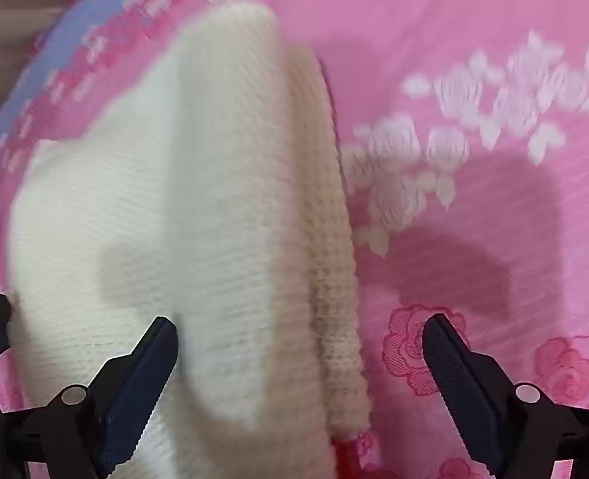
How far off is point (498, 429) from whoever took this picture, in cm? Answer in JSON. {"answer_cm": 6.2}
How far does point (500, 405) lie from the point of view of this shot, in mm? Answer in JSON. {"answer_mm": 65}
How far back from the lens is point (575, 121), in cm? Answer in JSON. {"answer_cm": 11.6}
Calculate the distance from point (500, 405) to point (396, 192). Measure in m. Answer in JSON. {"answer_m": 0.104}
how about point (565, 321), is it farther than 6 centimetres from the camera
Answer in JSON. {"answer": true}
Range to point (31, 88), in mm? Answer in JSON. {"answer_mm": 455}
